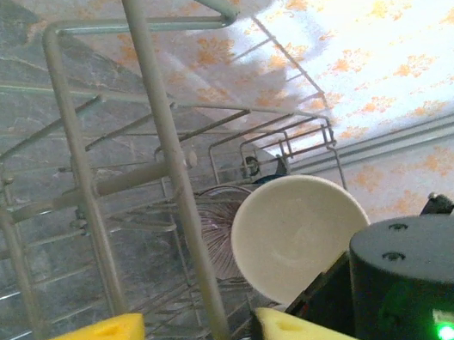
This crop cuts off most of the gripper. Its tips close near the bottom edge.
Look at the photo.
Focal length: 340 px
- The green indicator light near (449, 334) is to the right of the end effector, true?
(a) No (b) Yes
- b
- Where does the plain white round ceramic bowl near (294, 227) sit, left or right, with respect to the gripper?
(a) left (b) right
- b
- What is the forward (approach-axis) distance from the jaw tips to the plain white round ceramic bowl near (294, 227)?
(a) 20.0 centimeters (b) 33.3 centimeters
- a
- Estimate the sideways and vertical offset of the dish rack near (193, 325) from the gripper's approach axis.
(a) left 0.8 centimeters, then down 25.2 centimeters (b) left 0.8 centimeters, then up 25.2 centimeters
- a
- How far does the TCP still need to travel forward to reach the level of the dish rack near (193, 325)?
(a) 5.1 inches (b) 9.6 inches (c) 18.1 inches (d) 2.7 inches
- b
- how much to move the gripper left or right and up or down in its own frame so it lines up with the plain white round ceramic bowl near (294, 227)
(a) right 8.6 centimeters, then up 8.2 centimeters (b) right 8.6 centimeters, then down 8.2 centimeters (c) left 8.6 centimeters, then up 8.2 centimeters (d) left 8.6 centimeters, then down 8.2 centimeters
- b
